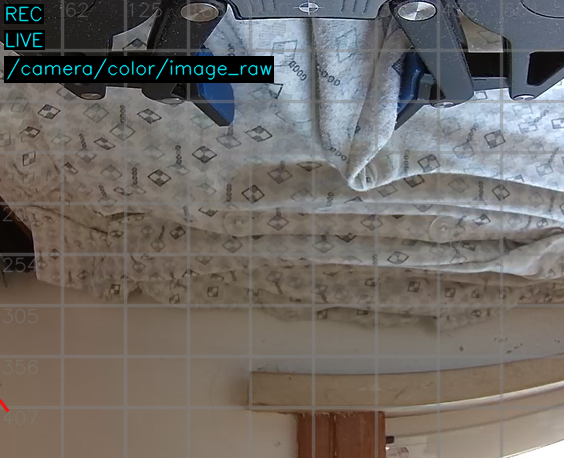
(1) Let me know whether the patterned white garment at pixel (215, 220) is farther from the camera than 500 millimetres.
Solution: no
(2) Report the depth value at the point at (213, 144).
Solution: The distance from the camera to the point at (213, 144) is 166 millimetres.
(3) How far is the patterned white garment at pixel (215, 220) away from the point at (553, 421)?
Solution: Measured in 3D, the distance from the patterned white garment at pixel (215, 220) to the point at (553, 421) is 443 millimetres.
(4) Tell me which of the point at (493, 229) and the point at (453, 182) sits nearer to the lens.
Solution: Between the point at (493, 229) and the point at (453, 182), the one more in the foreground is the point at (453, 182).
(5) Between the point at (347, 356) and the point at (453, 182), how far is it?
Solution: The actual distance between the point at (453, 182) and the point at (347, 356) is close to 164 millimetres.
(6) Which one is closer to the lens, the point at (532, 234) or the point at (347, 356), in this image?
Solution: Measured from the camera, the closer of the point at (532, 234) and the point at (347, 356) is the point at (532, 234).
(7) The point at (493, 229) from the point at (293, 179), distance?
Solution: The estimated distance from the point at (293, 179) to the point at (493, 229) is 131 millimetres.
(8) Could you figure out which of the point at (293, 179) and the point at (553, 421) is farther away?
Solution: Between the point at (293, 179) and the point at (553, 421), the one lying at greater depth is the point at (553, 421).
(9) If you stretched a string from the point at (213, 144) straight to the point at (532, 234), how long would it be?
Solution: distance from the point at (213, 144) to the point at (532, 234) is roughly 211 millimetres
